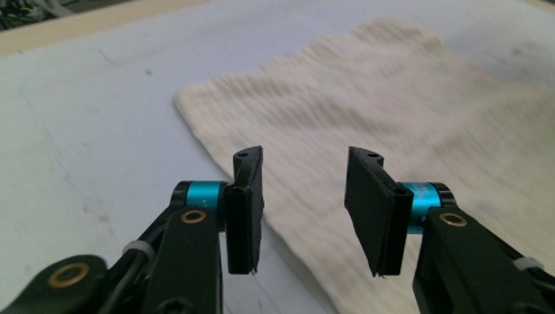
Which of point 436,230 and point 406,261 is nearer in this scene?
point 436,230

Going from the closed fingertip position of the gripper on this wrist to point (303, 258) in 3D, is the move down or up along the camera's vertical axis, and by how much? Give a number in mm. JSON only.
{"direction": "down", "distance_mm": 52}

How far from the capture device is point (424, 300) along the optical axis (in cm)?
6.8

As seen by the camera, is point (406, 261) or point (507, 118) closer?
point (406, 261)

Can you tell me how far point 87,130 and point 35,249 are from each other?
0.298 feet

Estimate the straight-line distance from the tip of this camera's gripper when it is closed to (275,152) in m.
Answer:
0.100

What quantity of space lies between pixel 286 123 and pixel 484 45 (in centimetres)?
28.6

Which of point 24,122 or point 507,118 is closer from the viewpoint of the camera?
point 24,122

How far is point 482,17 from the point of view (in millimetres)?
385

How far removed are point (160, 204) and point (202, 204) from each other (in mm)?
113

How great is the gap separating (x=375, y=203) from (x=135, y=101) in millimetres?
220

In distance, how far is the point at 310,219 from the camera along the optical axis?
0.595 feet

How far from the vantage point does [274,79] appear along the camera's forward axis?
266 millimetres

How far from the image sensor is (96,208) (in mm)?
174

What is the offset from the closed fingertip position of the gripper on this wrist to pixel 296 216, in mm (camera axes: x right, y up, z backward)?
(2, -31, -68)

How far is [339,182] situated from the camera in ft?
0.657

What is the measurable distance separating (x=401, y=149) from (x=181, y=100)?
7.26 inches

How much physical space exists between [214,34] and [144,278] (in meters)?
0.293

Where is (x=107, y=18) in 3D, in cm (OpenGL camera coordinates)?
(-18.9, 15.4, -31.3)

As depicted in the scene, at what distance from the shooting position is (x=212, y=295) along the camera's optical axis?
1.91 inches

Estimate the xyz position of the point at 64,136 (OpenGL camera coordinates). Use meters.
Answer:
(-0.156, 0.015, -0.207)

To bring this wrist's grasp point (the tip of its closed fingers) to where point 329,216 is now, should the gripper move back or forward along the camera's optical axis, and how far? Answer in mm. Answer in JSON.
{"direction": "forward", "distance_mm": 70}

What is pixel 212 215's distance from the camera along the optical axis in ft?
0.231

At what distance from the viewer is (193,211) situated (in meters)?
0.072

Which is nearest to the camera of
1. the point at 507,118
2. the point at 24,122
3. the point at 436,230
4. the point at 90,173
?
the point at 436,230

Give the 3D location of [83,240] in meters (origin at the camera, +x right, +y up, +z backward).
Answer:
(-0.112, -0.048, -0.162)

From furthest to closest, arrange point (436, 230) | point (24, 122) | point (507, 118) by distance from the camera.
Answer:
point (507, 118), point (24, 122), point (436, 230)
